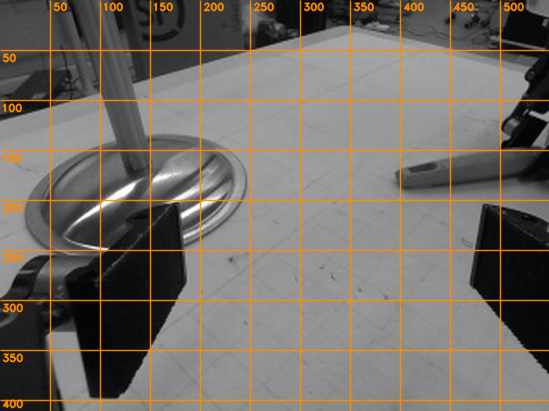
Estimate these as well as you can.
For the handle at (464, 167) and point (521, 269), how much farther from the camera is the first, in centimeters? about 19.7 centimeters
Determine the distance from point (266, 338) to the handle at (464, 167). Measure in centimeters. about 20.2 centimeters
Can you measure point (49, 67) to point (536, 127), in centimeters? about 236.7 centimeters
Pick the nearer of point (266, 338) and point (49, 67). point (266, 338)
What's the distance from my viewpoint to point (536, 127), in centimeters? about 29.5 centimeters
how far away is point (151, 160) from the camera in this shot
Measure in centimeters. about 28.2 centimeters
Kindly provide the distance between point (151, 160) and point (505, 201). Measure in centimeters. about 26.7 centimeters
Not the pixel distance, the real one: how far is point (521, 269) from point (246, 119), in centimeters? about 32.5 centimeters
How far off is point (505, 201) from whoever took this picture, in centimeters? about 27.2 centimeters
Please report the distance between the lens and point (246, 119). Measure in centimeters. about 37.8 centimeters
